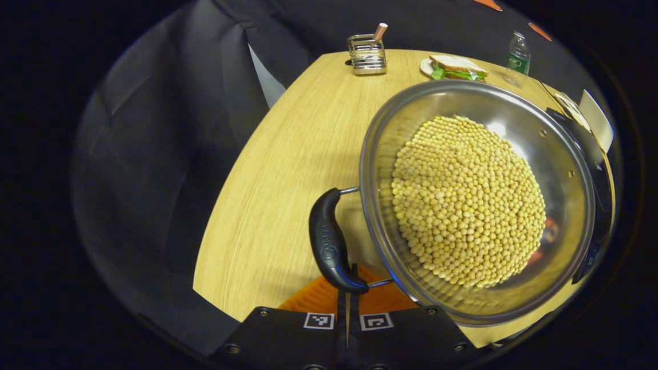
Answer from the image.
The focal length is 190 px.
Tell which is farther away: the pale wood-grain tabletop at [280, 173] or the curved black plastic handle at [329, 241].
pale wood-grain tabletop
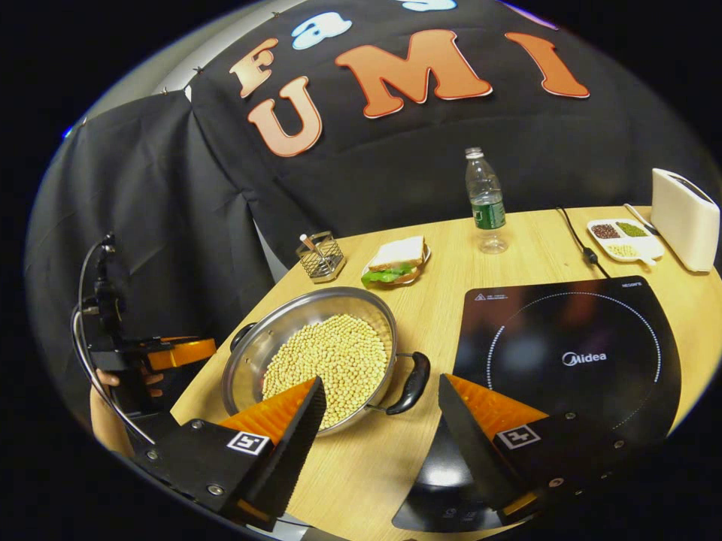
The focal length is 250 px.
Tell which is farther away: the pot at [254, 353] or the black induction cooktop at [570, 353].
pot
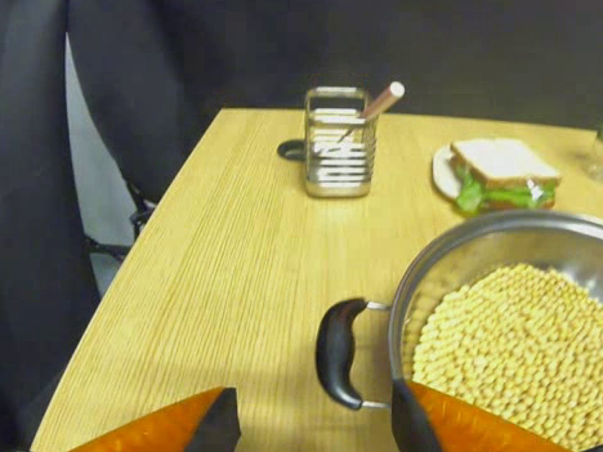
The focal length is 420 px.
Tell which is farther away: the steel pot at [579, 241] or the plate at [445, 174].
plate
